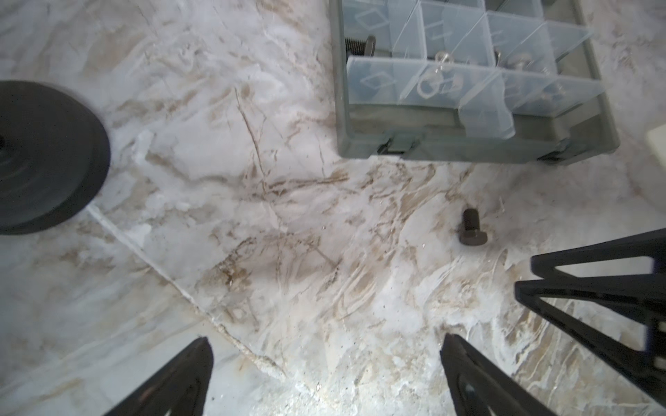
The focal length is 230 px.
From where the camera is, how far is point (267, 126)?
229 mm

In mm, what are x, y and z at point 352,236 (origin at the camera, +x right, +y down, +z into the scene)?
(23, 19, 223)

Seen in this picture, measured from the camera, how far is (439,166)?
0.841ft

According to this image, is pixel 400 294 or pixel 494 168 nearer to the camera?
pixel 400 294

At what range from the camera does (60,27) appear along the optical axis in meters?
0.21

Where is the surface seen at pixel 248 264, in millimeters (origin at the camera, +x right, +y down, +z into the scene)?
(-69, 39, 203)

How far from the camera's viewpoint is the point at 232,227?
0.674ft

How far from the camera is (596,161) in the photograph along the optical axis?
0.30m

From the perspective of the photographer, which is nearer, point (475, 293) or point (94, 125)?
point (94, 125)

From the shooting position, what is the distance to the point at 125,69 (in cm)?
21.4

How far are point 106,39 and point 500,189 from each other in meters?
0.42

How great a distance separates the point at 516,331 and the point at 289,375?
0.23 m

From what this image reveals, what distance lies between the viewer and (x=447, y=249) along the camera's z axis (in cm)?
24.0

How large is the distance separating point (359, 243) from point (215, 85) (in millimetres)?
201

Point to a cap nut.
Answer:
(443, 57)

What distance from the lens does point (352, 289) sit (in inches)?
8.45

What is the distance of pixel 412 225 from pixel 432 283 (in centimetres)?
5.5

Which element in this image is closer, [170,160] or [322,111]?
[170,160]
